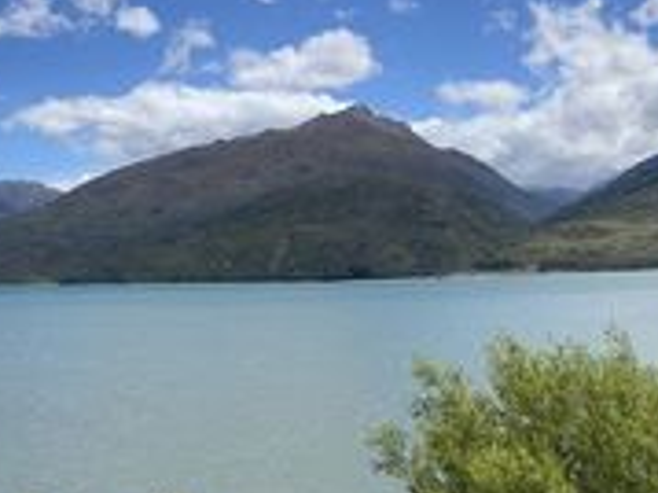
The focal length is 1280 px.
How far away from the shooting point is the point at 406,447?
18.7 metres

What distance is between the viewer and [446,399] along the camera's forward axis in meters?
17.7

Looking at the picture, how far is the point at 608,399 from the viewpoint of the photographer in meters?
17.2

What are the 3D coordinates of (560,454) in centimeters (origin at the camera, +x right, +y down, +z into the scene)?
(292, 270, 1716)

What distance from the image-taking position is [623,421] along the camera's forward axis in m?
16.8

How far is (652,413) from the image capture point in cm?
1692

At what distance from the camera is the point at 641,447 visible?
16739 millimetres

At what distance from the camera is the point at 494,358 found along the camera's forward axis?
18.1 meters

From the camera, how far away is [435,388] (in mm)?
17965

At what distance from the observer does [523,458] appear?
639 inches
